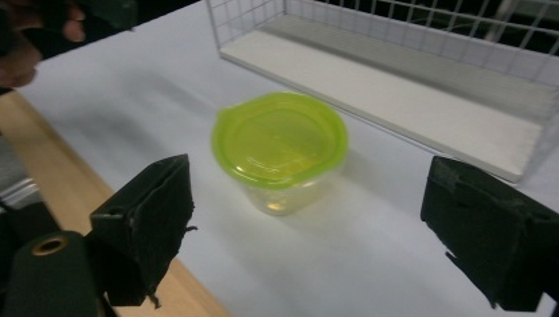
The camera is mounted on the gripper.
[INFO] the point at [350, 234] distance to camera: 23.3 cm
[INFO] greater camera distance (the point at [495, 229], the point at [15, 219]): The point at [15, 219]
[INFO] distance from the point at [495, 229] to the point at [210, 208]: 22.1 cm
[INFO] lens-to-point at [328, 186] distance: 26.6 cm
